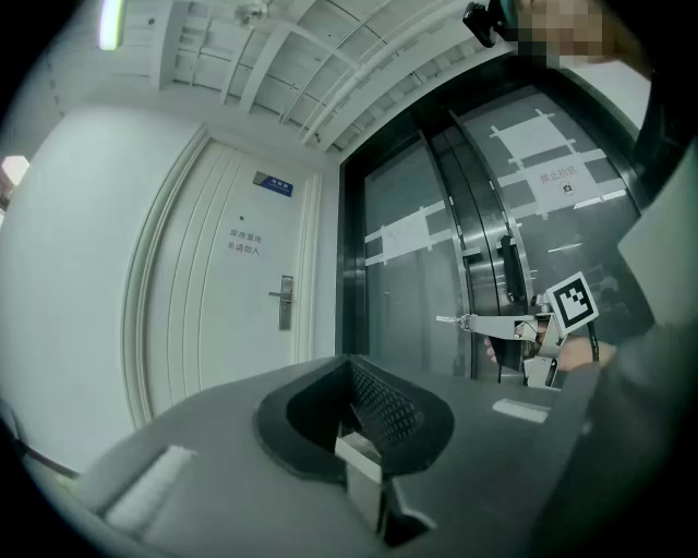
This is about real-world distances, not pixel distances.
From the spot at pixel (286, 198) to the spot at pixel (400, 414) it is 131 cm.
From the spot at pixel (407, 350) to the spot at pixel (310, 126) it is 207 cm.
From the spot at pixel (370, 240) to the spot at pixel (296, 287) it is 63 cm.
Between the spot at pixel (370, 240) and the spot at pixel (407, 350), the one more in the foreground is the spot at pixel (407, 350).
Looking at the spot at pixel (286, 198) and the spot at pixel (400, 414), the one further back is the spot at pixel (286, 198).
